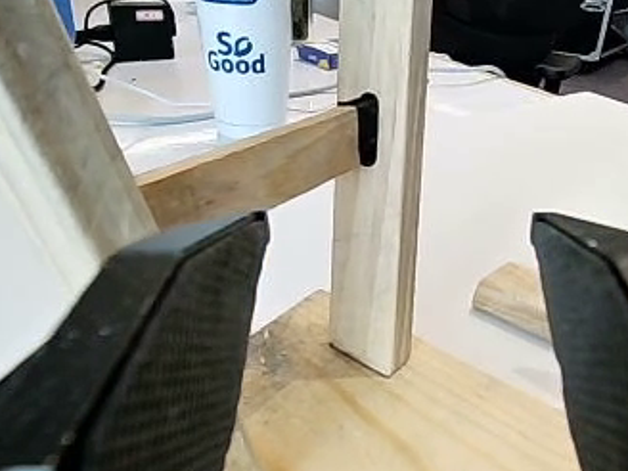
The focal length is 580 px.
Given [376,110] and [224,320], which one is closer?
[224,320]

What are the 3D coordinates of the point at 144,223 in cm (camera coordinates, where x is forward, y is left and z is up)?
(14.1, 3.9, 0.3)

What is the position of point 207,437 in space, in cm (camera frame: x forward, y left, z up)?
(8.0, 1.3, -2.6)

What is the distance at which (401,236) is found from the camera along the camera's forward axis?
239mm

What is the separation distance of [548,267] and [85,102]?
0.105 meters

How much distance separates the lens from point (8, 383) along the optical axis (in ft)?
0.208

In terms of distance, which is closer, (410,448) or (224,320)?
(224,320)

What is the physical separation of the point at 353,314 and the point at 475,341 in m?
0.087

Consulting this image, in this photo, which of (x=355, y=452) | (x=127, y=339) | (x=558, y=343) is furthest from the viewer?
(x=355, y=452)

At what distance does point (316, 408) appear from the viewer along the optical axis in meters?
0.245

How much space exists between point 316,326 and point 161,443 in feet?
0.726

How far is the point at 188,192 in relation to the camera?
0.565 feet

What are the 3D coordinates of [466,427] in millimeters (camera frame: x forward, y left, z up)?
(233, -61, -77)

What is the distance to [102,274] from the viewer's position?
76 millimetres

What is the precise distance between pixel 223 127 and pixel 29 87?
1.474 ft

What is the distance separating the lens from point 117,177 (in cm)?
13.9

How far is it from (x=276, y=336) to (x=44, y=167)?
0.558 feet

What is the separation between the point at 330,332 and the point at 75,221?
15.9cm

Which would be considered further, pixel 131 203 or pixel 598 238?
pixel 131 203

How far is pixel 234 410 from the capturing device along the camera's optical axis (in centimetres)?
9.0

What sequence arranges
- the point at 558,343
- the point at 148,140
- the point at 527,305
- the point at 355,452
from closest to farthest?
the point at 558,343 → the point at 355,452 → the point at 527,305 → the point at 148,140

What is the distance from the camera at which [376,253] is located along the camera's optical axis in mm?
247

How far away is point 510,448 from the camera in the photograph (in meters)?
0.225
